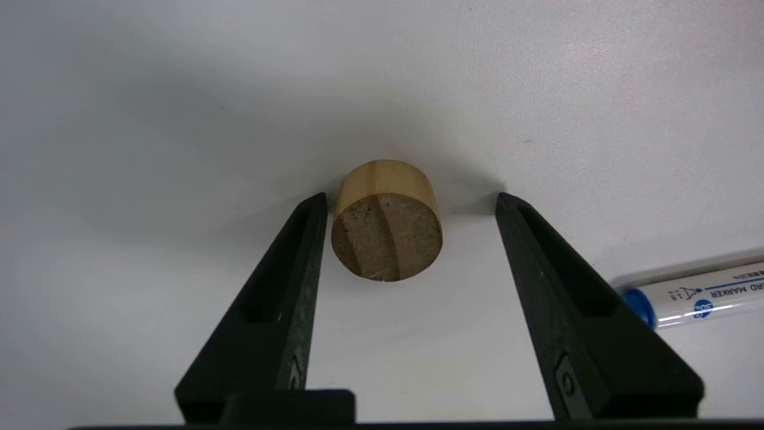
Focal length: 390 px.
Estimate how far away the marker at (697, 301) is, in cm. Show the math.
Real size ≈ 1.6 cm
Endpoints: (692, 276), (701, 321)
Size in the image = √((701 - 692)² + (321 - 276)²) = 46 px
Distance = focal length × real size / size in the image = 390 × 1.6 / 46 = 13.6 cm
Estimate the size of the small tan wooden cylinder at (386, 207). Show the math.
Real size ≈ 3.7 cm
Endpoints: (386, 160), (386, 280)
Size in the image = 280 - 160 = 120 px
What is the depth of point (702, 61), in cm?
10.5
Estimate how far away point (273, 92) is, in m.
0.109
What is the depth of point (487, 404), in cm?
19.4
